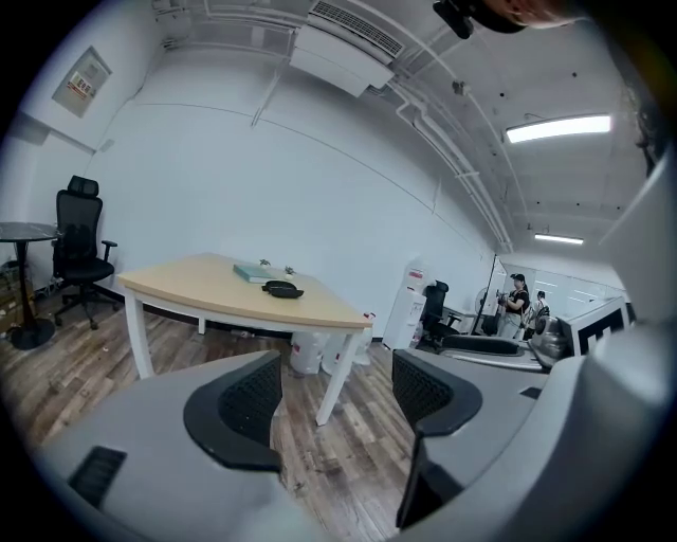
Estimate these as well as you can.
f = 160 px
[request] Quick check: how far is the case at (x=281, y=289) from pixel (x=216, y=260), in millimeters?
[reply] 701
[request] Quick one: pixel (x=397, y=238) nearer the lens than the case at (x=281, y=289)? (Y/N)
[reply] N
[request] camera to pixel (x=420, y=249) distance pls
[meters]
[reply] 2.245
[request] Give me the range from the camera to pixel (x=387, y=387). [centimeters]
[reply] 127.4
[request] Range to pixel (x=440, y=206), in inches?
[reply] 91.4
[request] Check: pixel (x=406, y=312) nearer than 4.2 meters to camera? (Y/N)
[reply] Y
